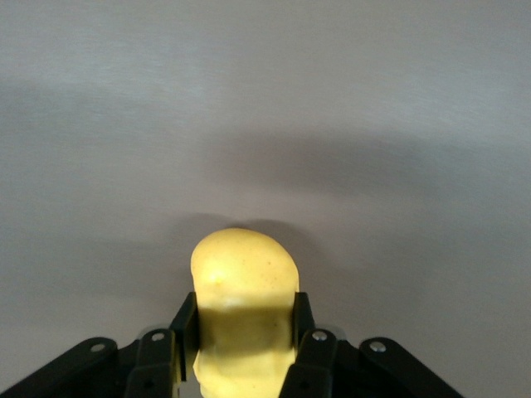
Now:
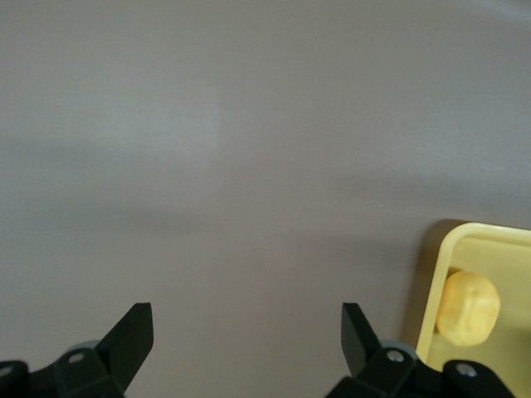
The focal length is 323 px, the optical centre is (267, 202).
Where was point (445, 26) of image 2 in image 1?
out of view
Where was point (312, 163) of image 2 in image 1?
[486, 18]
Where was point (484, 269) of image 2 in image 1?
out of view
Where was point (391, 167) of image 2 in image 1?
out of view
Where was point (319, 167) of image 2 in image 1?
[503, 28]
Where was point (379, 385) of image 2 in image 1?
on the gripper
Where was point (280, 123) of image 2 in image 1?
out of view
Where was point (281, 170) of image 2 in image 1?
[404, 34]
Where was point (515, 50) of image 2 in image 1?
out of view
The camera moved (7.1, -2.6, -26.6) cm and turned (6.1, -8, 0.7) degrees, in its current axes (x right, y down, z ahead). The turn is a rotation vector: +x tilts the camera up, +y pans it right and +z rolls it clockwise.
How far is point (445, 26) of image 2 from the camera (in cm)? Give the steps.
Same point in image 1: out of view, so can't triangulate
Depth by eye ≈ 37.7 cm
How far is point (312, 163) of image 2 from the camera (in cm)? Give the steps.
Same point in image 1: (486, 18)
Lens distortion: small
Without the rotation = (486, 18) rotated by (-6.1, 8, -0.7) degrees = (541, 41)
Disparity in x = 541 − 312 = 229 px
Pixels from centre = 541 − 267 = 274 px
Depth = (focal length × move right − pixels from centre × move ahead) / disparity = (323 × 7.1 − 274 × (-26.6)) / 229 = (2293.3 − (-7288.4)) / 229 = 9581.7 / 229 = 41.8 cm
